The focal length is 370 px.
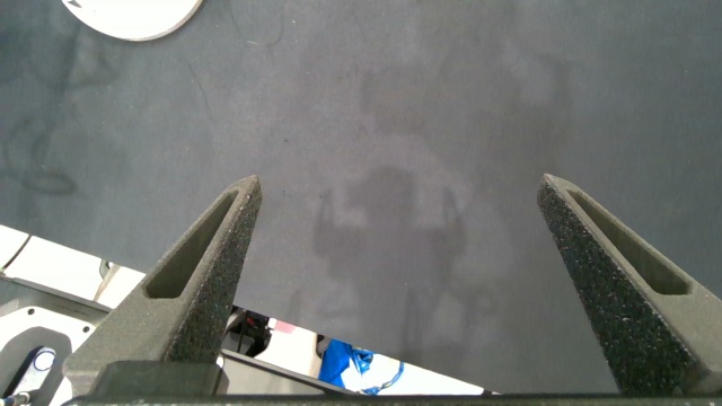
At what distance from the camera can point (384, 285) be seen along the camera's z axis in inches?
13.03

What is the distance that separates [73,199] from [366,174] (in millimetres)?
268

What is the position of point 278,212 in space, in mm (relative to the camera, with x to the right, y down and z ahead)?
(-78, 8, 327)

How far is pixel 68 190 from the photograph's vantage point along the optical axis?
331mm

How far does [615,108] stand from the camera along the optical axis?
30.7 centimetres

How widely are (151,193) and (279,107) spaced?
140 millimetres

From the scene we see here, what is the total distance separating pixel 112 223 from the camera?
334 mm

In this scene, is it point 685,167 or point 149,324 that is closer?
point 149,324

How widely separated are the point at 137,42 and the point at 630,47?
1.370 ft

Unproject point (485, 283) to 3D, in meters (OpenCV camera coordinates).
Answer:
(0.107, 0.072, 0.328)

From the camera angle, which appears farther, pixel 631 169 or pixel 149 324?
pixel 631 169

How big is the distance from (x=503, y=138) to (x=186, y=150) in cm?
27.7

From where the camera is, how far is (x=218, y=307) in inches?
3.55

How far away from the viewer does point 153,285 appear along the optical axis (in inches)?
3.19

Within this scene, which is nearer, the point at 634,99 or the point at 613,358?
the point at 613,358

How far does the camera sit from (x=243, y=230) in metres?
0.111

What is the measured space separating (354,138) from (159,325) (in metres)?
0.261

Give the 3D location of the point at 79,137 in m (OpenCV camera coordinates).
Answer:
(-0.257, -0.060, 0.325)

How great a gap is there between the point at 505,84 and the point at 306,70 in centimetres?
16.9

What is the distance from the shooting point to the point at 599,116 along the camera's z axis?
308 millimetres

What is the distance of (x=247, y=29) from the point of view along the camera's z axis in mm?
310
